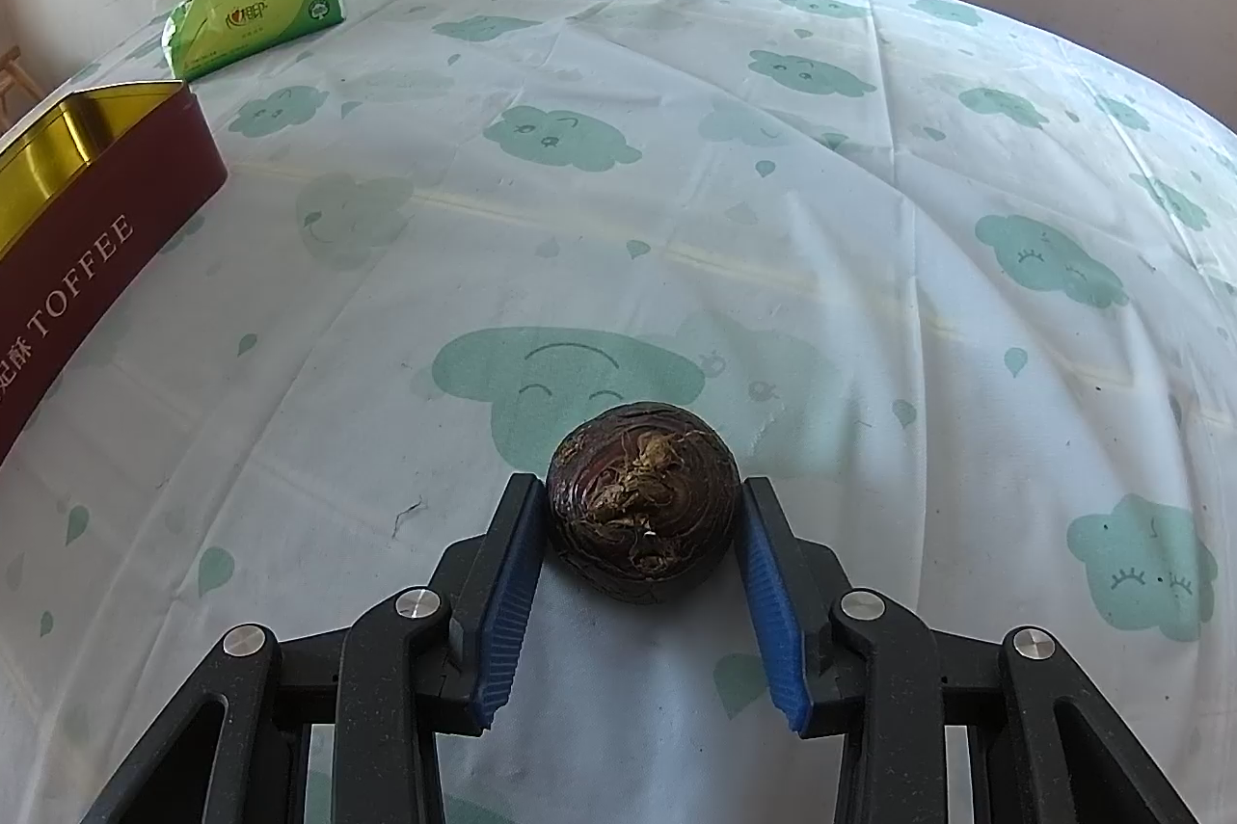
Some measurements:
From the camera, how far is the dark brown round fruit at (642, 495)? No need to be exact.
10 cm.
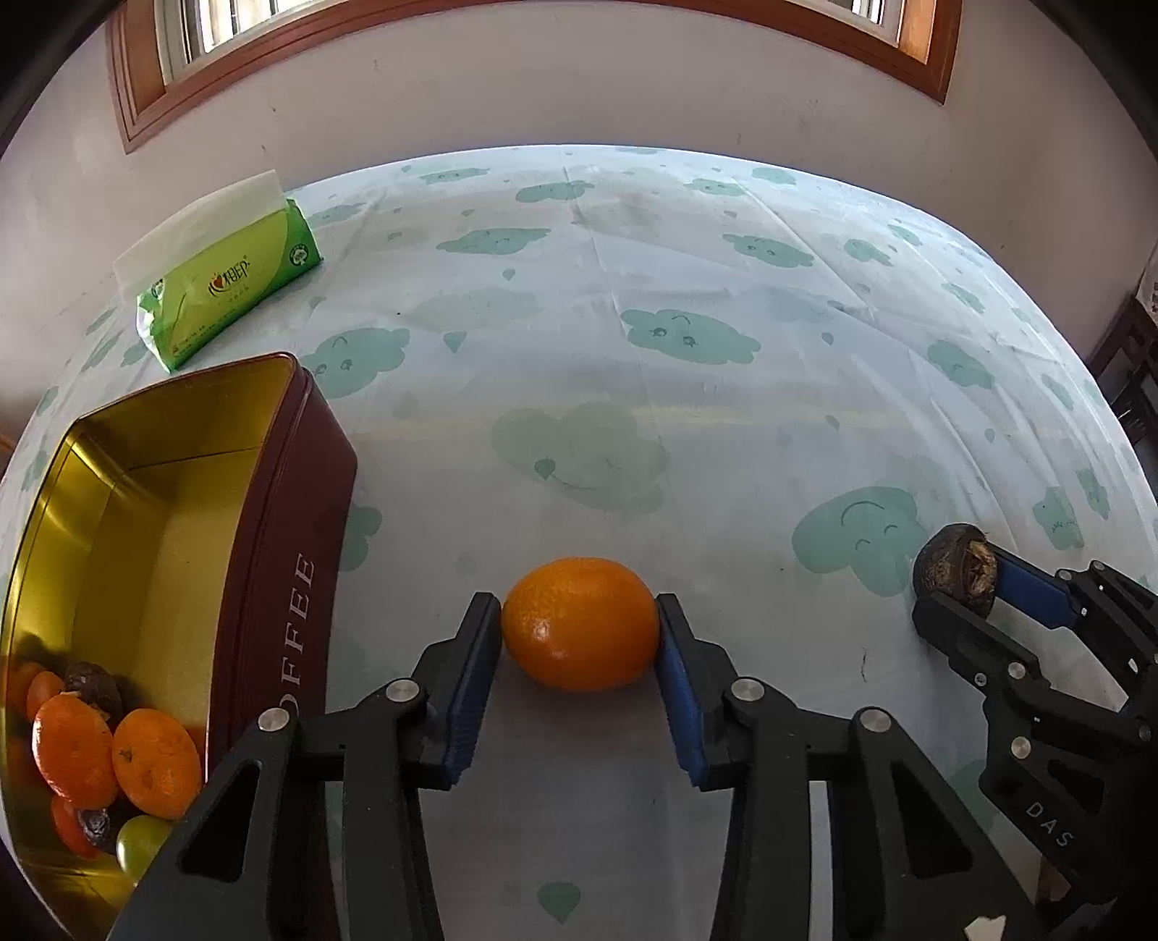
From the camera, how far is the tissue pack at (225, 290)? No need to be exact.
20 cm.
